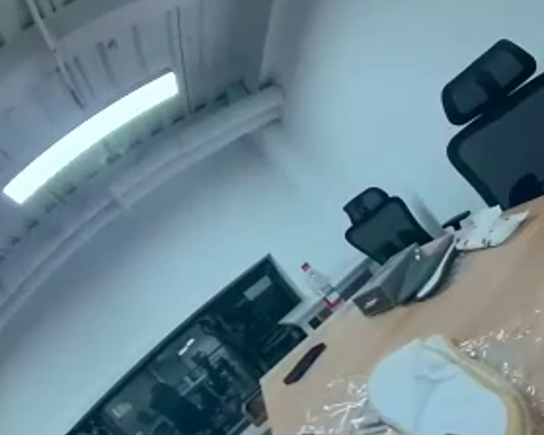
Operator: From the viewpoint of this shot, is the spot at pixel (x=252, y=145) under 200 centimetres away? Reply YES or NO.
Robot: NO.
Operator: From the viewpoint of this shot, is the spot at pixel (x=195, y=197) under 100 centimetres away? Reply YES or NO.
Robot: NO.
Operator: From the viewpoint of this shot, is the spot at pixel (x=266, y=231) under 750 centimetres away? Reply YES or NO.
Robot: YES.
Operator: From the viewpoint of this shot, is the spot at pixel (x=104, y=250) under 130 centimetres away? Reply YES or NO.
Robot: NO.
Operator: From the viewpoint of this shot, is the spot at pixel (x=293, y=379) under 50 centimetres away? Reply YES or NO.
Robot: NO.
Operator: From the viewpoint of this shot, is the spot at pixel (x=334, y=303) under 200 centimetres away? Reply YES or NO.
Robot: YES.
